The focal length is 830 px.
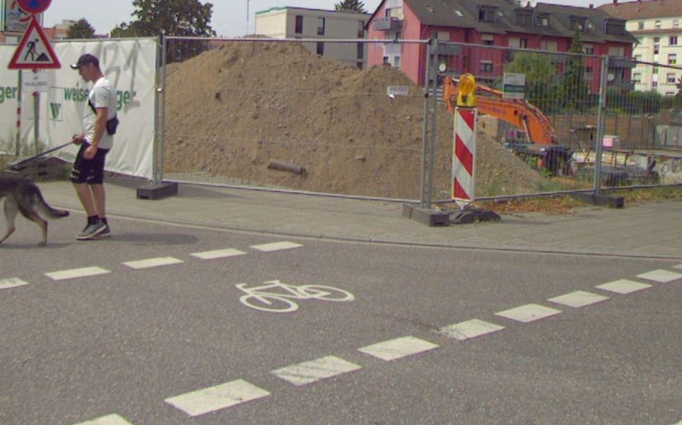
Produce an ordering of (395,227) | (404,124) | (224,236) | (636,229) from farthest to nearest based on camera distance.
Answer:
(404,124), (636,229), (395,227), (224,236)

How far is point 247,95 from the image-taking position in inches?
639

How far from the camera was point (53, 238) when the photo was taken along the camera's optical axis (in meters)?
7.55

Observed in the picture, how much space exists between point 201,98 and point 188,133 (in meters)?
1.09

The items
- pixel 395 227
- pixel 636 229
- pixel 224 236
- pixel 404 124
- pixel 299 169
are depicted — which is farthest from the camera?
pixel 404 124

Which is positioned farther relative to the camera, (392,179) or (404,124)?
(404,124)

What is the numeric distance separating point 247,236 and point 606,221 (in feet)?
14.4

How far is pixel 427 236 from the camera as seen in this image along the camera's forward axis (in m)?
8.58

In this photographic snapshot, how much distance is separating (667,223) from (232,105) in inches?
338

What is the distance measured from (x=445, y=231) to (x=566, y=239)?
1197 mm

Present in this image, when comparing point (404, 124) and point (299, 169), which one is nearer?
point (299, 169)

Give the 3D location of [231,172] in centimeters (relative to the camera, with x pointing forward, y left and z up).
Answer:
(1252, 167, 58)

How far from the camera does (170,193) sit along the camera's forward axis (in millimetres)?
10448

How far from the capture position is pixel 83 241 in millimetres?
7398

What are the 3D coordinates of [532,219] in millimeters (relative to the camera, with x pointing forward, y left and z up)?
(9922, -2162, -52)

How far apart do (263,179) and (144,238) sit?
4.37m

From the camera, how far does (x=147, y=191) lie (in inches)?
402

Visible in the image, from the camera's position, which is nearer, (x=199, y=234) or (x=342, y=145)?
(x=199, y=234)

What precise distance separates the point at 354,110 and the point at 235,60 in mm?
2749

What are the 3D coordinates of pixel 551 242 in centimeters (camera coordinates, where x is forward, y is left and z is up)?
(860, -206, -26)

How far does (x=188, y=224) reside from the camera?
335 inches

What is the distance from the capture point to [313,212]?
951 cm

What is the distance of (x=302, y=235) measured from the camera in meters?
8.32
